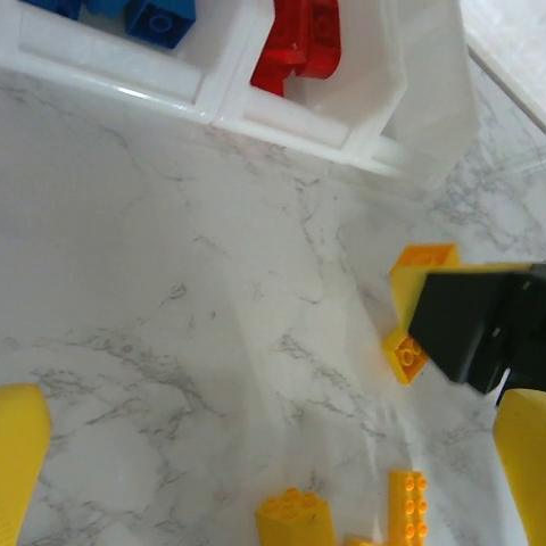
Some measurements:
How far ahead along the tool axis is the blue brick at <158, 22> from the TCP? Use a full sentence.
Along the gripper's pointing direction, the blue brick at <158, 22> lies ahead of the fingertips by 24.1 cm.

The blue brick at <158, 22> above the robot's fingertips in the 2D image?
Yes.

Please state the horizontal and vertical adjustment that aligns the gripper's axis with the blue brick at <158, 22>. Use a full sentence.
The sideways and vertical offset from the gripper's axis to the blue brick at <158, 22> is 7.2 cm left and 7.2 cm up.

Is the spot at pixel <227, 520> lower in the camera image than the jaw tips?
Yes.

